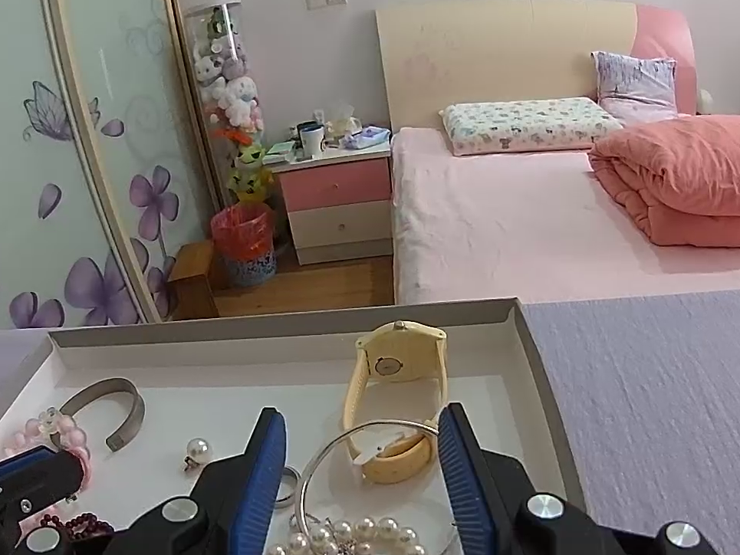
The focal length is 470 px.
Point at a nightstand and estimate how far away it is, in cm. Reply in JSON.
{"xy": [335, 197], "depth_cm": 185.4}
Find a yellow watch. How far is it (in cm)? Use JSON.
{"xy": [403, 349], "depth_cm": 24.1}
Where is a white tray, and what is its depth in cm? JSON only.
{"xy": [208, 377], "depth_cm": 28.1}
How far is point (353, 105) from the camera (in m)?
1.978
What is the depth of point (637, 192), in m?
1.076
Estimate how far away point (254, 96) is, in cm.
187.0
